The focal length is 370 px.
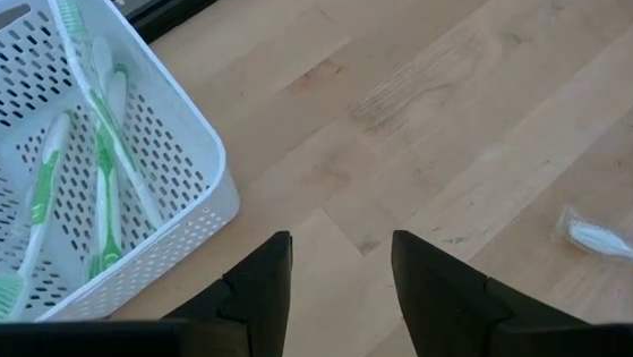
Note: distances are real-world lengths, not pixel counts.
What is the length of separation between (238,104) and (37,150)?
6.30 inches

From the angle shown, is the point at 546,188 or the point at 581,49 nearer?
the point at 546,188

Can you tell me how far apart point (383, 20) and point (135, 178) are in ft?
0.771

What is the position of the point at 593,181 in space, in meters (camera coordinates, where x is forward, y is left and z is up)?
(0.266, -0.198, -0.003)

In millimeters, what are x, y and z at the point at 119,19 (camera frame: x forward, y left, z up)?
(212, 117, 94)

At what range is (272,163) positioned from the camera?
0.275 meters

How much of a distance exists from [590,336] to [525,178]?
257mm

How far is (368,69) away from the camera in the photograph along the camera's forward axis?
29.9 cm

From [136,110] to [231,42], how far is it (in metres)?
0.097

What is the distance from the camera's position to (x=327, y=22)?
31.5 cm

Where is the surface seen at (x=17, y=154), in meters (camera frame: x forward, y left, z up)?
(0.276, 0.233, 0.018)

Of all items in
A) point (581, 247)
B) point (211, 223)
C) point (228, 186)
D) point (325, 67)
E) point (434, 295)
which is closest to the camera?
point (434, 295)

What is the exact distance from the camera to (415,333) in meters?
0.090

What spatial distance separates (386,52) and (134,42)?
0.191m

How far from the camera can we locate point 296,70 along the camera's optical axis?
11.83 inches

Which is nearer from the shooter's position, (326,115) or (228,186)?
(228,186)

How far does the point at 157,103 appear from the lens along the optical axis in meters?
0.286

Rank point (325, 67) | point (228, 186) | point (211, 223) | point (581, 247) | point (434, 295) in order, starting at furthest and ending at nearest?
point (325, 67) → point (581, 247) → point (211, 223) → point (228, 186) → point (434, 295)

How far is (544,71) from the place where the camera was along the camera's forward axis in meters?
0.296

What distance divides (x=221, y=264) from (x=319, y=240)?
0.230ft

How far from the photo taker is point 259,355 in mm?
67

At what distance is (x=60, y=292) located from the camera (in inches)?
9.18
